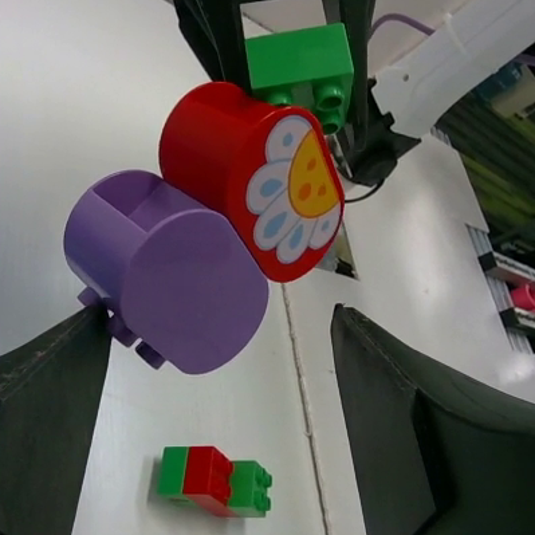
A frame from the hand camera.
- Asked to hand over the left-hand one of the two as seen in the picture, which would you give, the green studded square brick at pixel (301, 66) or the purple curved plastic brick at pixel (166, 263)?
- The purple curved plastic brick.
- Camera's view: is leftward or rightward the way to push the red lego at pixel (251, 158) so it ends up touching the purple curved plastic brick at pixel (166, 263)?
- Leftward.
